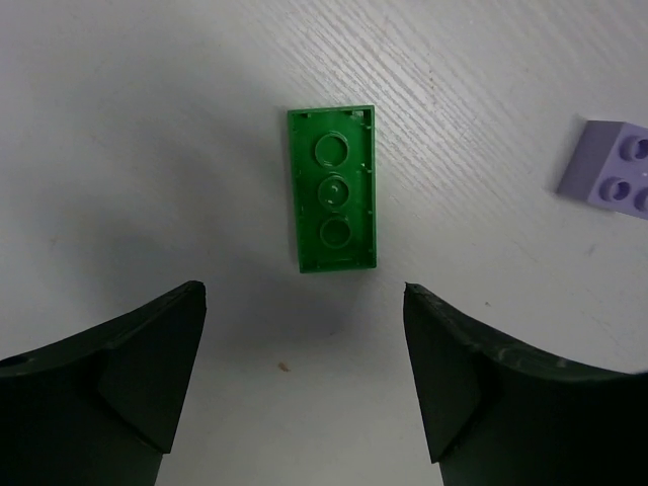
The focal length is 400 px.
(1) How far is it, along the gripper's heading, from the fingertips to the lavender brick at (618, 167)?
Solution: 38 mm
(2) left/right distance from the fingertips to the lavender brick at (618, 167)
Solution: right: 120 mm
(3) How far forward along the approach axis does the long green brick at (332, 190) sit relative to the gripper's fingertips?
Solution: 36 mm
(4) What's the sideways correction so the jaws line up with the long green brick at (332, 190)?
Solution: right: 12 mm
